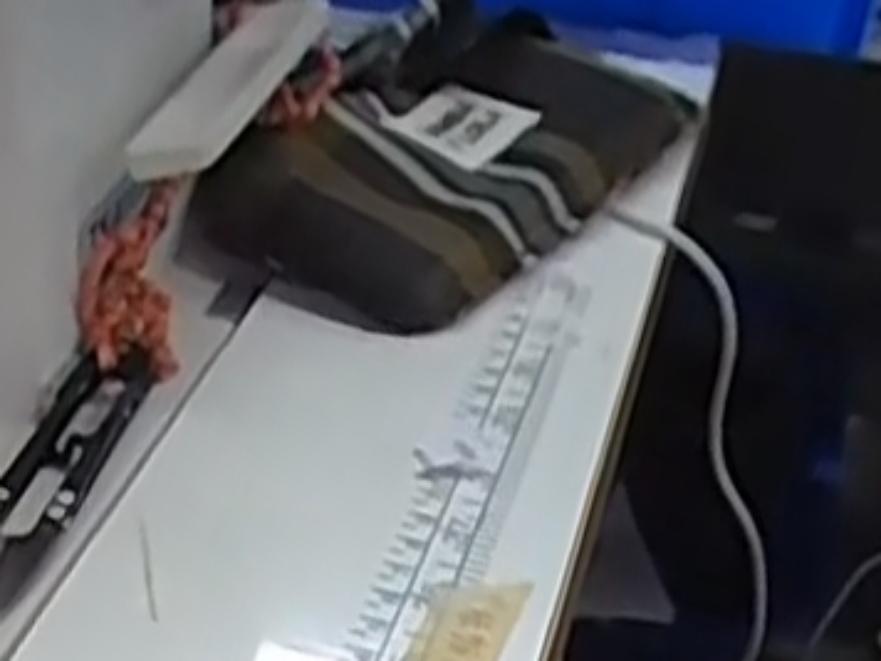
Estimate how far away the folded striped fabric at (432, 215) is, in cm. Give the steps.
Edge pixels: (252, 268), (667, 89)
Real size ~ 14.4 cm
Size in the image = sqrt((667 - 252)**2 + (268 - 89)**2) = 452 px
Focal length ~ 1650 px
Depth = focal length * real size / size in the image = 1650 * 14.4 / 452 = 52.6 cm
